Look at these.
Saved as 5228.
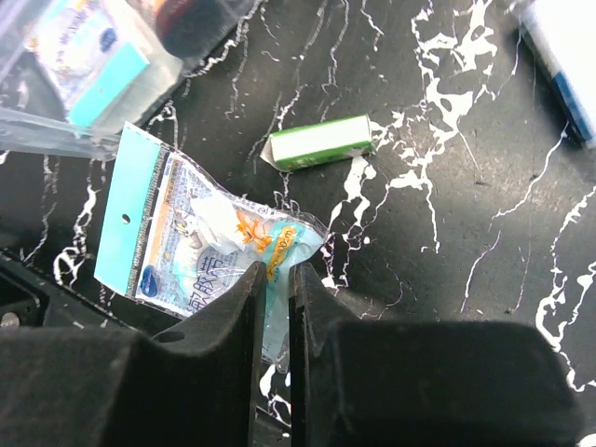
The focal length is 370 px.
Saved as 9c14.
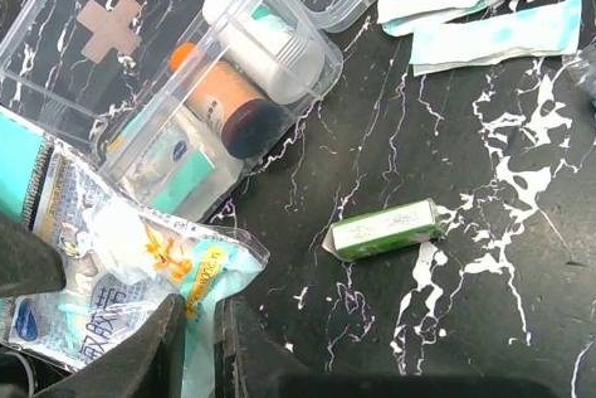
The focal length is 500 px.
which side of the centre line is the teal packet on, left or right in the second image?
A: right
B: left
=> B
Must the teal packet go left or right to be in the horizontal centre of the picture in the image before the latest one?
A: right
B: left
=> A
